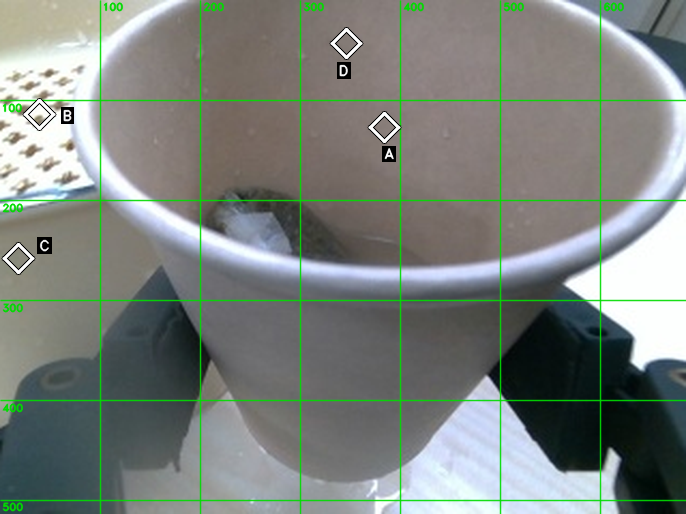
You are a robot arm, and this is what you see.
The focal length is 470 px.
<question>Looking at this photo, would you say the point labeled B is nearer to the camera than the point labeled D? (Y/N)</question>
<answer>N</answer>
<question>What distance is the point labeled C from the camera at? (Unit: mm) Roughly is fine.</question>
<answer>95 mm</answer>
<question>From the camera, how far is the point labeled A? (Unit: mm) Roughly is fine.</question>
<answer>94 mm</answer>
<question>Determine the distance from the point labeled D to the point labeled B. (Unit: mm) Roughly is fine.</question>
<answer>131 mm</answer>
